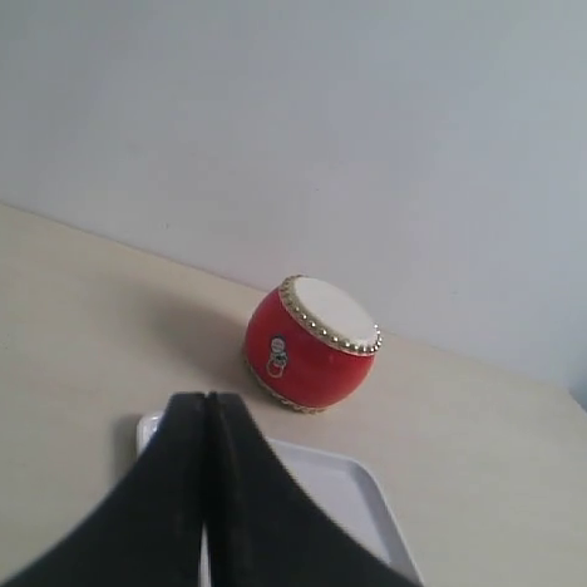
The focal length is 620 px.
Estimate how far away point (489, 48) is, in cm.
68.7
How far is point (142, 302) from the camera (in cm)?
69.6
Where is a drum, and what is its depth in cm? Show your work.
Pixel: (312, 345)
Endpoints: (260, 304), (358, 385)
Size in the image = √((358 - 260)² + (385 - 304)²) = 127 px
Real size ≈ 13.3 cm
Depth = focal length · real size / size in the image = 620 · 13.3 / 127 = 64.9 cm
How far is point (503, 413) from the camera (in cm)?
89.0
